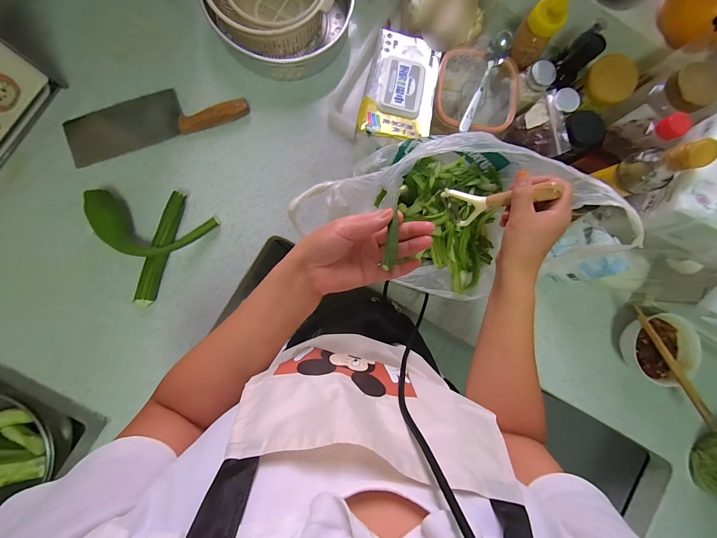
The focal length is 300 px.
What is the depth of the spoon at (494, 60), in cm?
49.1
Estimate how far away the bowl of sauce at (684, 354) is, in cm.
56.6
